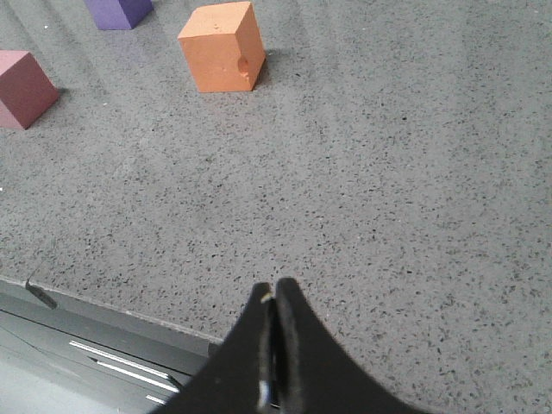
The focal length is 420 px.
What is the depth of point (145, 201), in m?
0.353
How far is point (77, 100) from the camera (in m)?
0.487
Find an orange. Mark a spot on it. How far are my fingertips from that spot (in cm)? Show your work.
Where the fingertips would meet: at (284, 313), depth ≈ 11.7 cm
Orange: at (222, 46), depth ≈ 39.4 cm
Forward = object depth − fingertip depth = 39.4 − 11.7 = 27.7 cm
Right of the fingertips ≈ -5.0 cm
Down from the fingertips ≈ -17.1 cm
Total distance = √(forward² + right² + down²) = √(27.7² + (-5.0)² + (-17.1)²) = 32.9 cm
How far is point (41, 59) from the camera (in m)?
0.580
